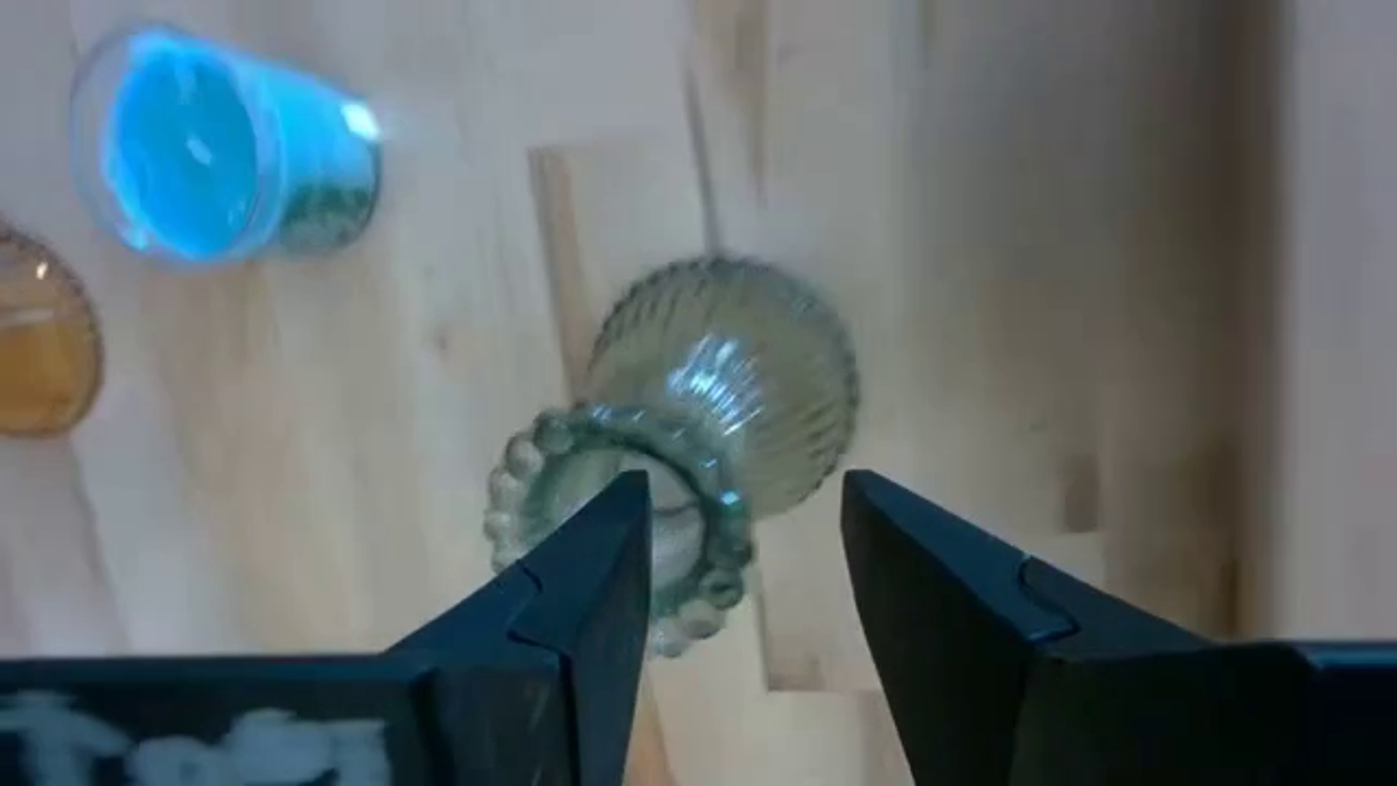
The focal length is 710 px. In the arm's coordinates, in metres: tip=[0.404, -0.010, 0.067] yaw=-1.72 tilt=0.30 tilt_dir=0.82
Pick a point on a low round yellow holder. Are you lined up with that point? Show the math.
Low round yellow holder: at (51, 339)
Where the gripper would land: (763, 507)
Gap right in the picture ≈ -0.229 m
Gap up in the picture ≈ 0.011 m
Picture right, in the arm's axes = (cos(yaw), sin(yaw)) = (cos(-1.72), sin(-1.72)) = (-0.149, -0.989)
Picture up, in the arm's axes = (-sin(yaw), cos(yaw)) = (0.989, -0.149)
Move = gap right · picture right + gap up · picture up = -0.229 · (-0.149, -0.989) + 0.011 · (0.989, -0.149) = (0.045, 0.225) m
Target = tip + move = (0.404, -0.010) + (0.045, 0.225) = (0.449, 0.215) m
Length of the move = √(0.045² + 0.225²) = 0.229 m
Lined up (within 0.02 m)? 0.229 ≥ 0.02, so no
